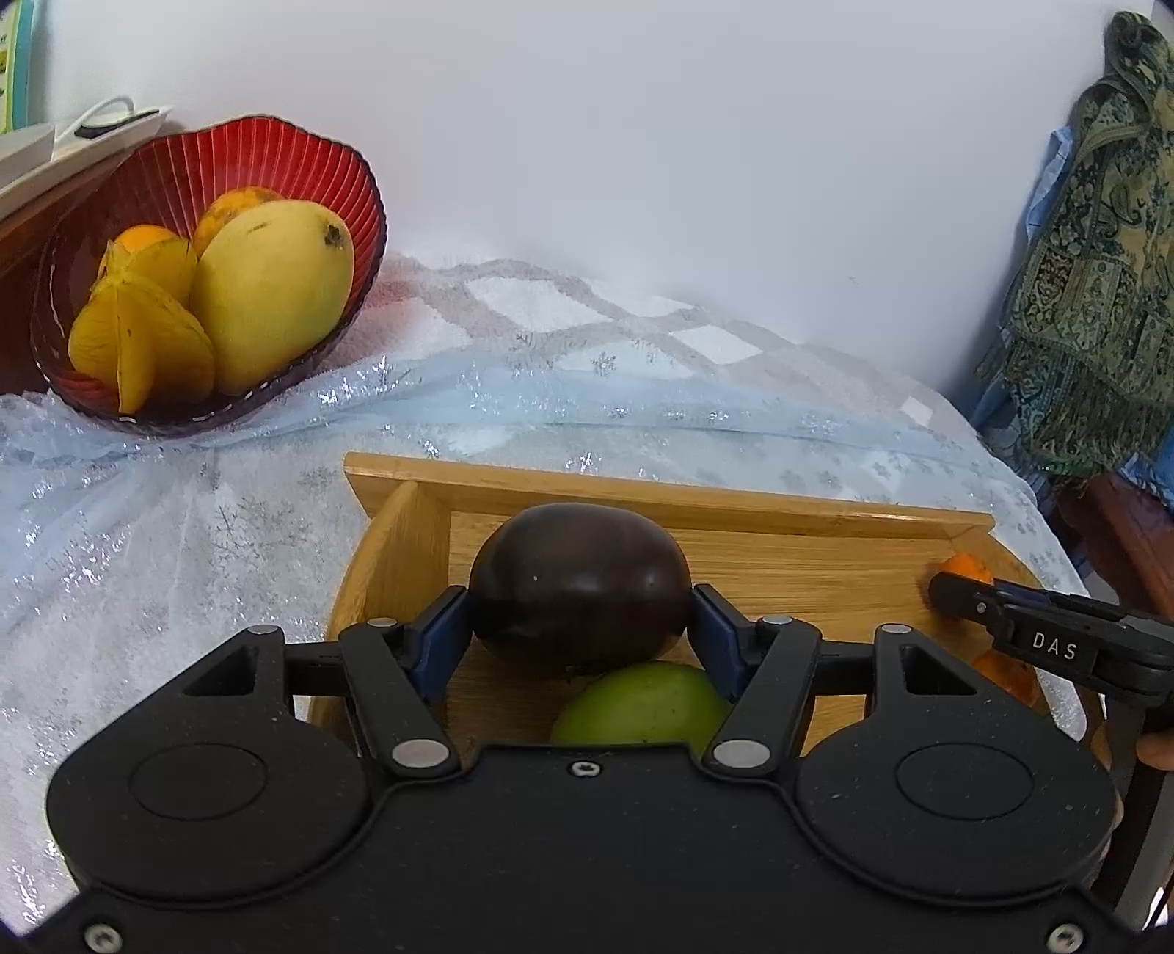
(1) A graduated filter darkens the photo progressively toward its bottom edge. Which of the yellow mango located at (272, 294) or the green mango located at (646, 705) gets darkened more?
Solution: The green mango.
(2) From the camera's spot, on which side of the starfruit located at (140, 346) should I tell someone to look for the green mango located at (646, 705), left or right?
Solution: Right.
(3) Suppose a depth-based mist overlay is applied to the picture. Which of the yellow mango located at (272, 294) or the dark purple fruit located at (580, 588) would be hidden less by the mist?
Solution: The dark purple fruit.
(4) In a horizontally flipped, selfie-style version of this photo, is the yellow mango located at (272, 294) on the left or right?
Solution: Right.
(5) For a loop over y counting up from 0 in top-left-origin pixel coordinates, which is reached first, the starfruit located at (140, 346) or the dark purple fruit located at (580, 588)?
Solution: The starfruit.
